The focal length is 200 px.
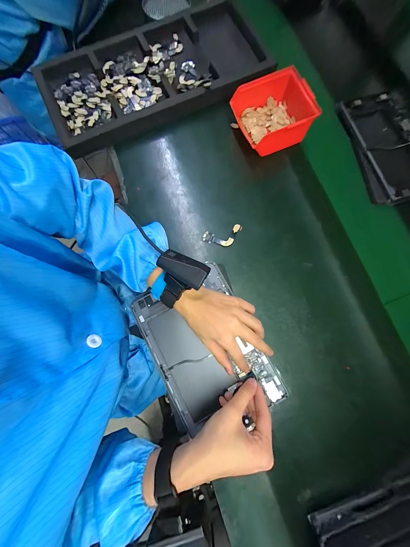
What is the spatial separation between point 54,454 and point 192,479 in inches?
6.22

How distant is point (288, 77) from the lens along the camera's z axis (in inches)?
14.70

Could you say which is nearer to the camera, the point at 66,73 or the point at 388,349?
the point at 388,349

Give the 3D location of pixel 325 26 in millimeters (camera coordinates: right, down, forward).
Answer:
(357, -733, 577)

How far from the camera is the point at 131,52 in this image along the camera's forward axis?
17.37 inches

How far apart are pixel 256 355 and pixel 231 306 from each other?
0.341ft

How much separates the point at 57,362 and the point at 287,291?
1.182ft

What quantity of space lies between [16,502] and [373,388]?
48.2cm

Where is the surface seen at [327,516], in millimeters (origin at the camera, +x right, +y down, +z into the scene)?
(183, 362, 301)

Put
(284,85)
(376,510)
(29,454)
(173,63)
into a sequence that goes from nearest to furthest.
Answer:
(29,454) < (376,510) < (284,85) < (173,63)

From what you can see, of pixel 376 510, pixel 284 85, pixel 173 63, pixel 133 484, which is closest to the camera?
pixel 133 484

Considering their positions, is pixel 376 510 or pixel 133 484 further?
pixel 376 510

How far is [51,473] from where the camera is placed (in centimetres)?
18.9

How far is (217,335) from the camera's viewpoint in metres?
0.280

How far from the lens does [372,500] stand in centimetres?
29.8

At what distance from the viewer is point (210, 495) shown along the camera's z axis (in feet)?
2.109

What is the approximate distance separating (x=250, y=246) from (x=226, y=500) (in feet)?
1.379

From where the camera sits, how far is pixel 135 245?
285 mm

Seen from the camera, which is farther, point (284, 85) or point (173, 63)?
point (173, 63)

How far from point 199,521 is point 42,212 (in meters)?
0.403

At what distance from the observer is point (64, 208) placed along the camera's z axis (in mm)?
252

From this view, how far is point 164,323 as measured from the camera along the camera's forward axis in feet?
1.147

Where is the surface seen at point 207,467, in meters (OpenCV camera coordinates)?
(0.003, 0.234, 0.243)
